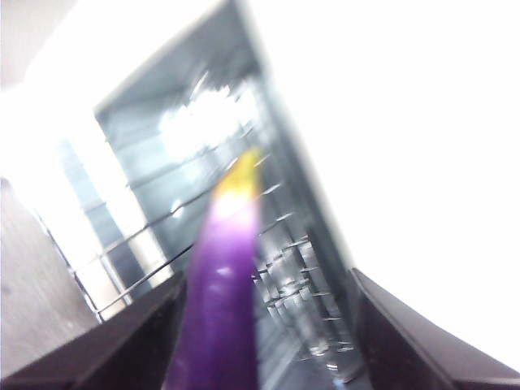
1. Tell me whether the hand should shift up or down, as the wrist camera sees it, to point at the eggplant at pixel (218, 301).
down
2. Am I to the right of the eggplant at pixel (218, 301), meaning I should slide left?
Yes.
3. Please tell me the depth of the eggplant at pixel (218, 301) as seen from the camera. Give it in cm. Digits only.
17.6
